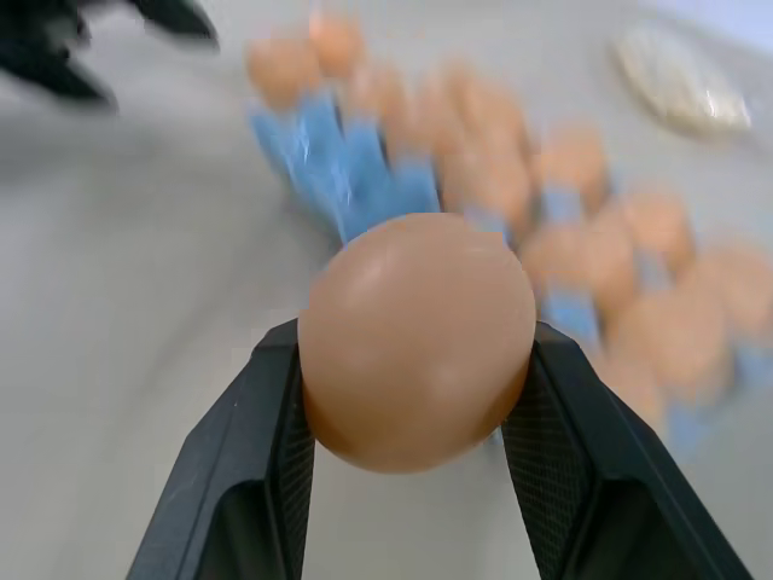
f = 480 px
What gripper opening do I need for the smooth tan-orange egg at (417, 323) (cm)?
roughly 3.6 centimetres
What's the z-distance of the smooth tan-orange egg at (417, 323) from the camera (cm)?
roughly 6.9 centimetres
